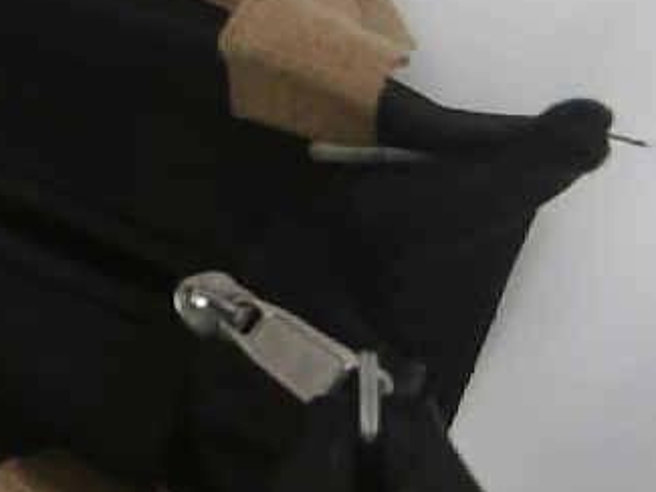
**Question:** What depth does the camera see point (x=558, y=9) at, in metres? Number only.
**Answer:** 0.328

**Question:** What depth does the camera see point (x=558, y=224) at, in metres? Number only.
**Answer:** 0.323

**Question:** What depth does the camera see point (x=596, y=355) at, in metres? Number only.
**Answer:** 0.320

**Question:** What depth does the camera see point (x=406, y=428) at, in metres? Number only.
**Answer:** 0.106

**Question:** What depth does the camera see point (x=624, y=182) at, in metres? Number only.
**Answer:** 0.323

